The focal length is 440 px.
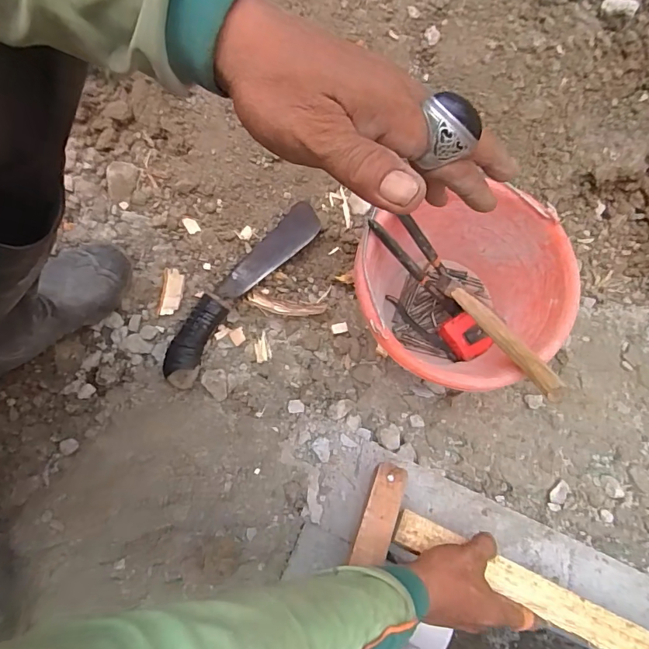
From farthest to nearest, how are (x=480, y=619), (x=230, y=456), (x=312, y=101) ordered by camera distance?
1. (x=230, y=456)
2. (x=480, y=619)
3. (x=312, y=101)

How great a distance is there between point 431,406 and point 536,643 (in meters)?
1.77

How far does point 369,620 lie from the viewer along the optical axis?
35.3 centimetres

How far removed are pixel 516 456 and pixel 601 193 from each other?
1.510 ft

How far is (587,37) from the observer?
26.49 inches

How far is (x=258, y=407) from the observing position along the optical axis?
595mm

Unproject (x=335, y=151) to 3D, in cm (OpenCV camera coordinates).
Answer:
(0.5, -8.1, 20.7)

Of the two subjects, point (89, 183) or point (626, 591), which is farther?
point (89, 183)

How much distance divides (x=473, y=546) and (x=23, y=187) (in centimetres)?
51.3

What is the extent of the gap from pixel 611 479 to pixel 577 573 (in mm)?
123

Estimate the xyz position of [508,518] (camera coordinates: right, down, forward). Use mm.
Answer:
(228, 241, 544)

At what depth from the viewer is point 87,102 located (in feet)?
2.28

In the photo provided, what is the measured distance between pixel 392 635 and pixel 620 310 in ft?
1.89

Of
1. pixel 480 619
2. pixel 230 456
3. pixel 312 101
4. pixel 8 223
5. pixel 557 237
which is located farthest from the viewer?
pixel 230 456

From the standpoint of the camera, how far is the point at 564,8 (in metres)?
0.68

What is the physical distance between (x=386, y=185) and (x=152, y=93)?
60.8 centimetres

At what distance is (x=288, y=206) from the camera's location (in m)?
0.67

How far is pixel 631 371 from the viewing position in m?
0.63

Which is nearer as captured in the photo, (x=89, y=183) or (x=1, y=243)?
(x=1, y=243)

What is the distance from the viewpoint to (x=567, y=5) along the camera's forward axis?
683 millimetres

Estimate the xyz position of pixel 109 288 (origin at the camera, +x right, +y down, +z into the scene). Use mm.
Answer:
(-292, -49, 597)

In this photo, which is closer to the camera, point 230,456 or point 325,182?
point 230,456

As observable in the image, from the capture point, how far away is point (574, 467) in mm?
572
